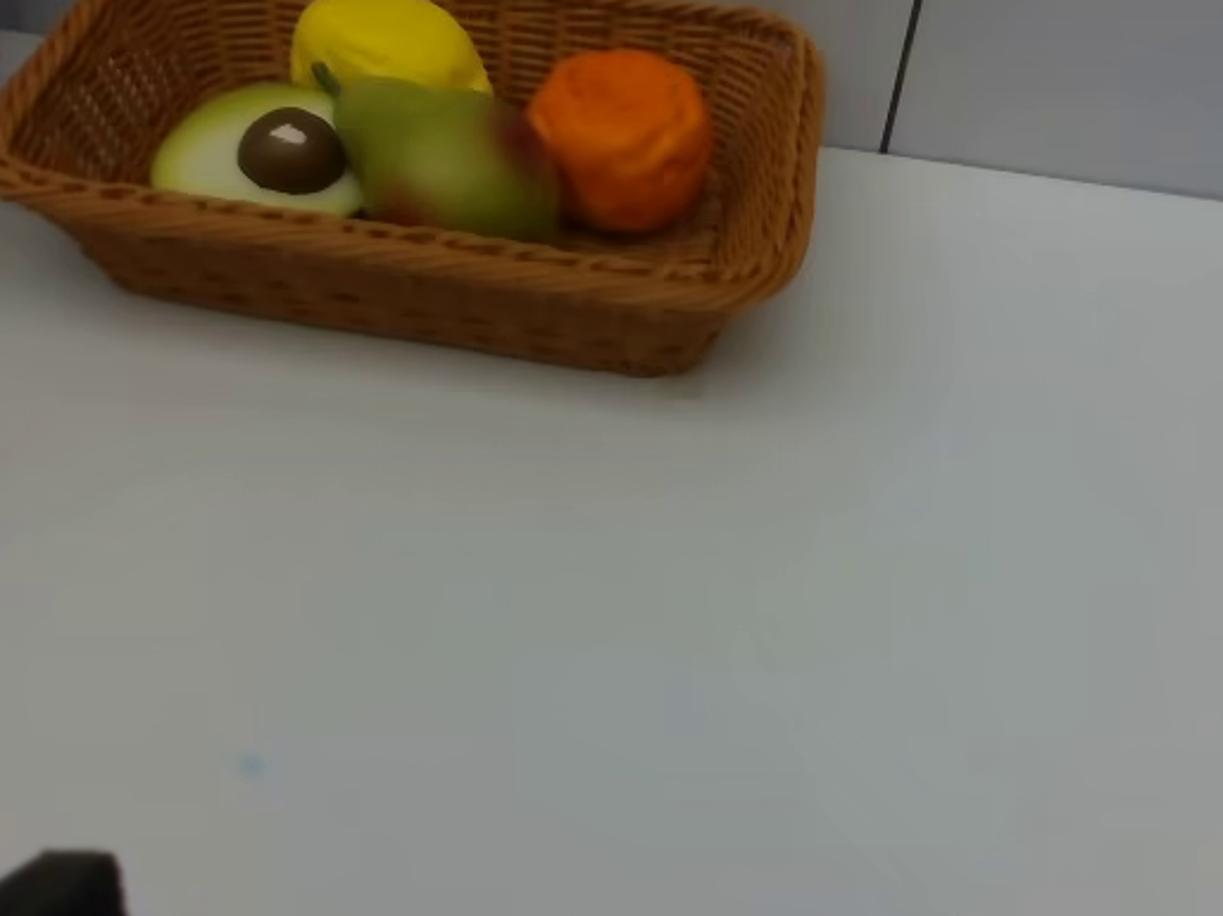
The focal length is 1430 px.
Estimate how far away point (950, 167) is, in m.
0.671
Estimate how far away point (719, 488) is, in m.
0.517
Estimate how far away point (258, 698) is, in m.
0.440
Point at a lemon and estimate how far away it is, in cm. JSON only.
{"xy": [365, 32], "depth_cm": 56.0}
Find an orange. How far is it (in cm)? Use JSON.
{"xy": [619, 115], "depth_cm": 55.0}
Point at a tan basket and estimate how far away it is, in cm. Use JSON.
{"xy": [148, 44], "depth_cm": 59.8}
